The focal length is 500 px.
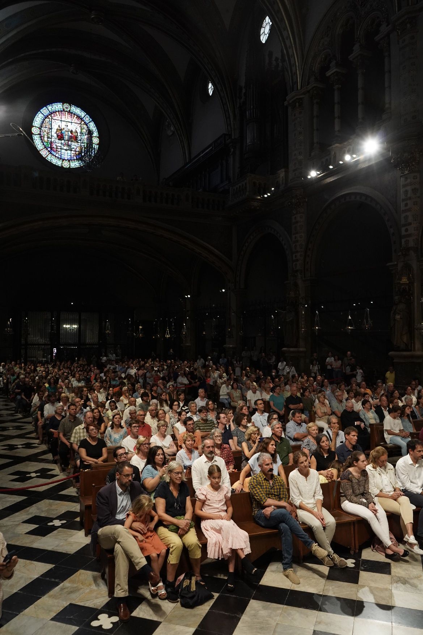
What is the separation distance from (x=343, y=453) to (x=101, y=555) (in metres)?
3.30

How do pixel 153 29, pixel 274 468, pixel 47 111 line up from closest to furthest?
pixel 274 468, pixel 153 29, pixel 47 111

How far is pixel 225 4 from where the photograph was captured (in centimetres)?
2080

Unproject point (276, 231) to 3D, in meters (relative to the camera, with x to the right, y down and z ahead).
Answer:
(2.55, -3.36, 19.39)

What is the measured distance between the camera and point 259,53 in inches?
799

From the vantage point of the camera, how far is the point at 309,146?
17.8 meters

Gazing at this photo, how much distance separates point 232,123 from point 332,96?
5.28 meters

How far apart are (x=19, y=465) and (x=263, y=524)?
18.1 ft

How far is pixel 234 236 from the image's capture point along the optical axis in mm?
22234

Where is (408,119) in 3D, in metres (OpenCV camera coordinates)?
(5.24, -5.26, 13.16)

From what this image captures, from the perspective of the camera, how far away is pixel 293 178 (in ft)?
58.6

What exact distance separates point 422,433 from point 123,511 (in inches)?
197

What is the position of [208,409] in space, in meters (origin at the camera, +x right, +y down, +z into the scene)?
(-0.05, 1.73, 9.28)

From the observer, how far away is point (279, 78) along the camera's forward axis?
19.7 meters

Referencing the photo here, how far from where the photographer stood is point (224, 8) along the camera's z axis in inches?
822

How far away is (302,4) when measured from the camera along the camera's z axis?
1742 cm

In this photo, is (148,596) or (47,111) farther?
(47,111)

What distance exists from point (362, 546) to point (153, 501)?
7.86 ft

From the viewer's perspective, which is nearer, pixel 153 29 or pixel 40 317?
pixel 153 29

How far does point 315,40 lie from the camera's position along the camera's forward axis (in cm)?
1719

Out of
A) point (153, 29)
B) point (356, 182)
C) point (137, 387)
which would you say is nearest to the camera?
point (137, 387)

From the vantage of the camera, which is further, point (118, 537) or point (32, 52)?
point (32, 52)

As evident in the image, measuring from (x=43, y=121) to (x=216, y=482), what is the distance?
2773 centimetres
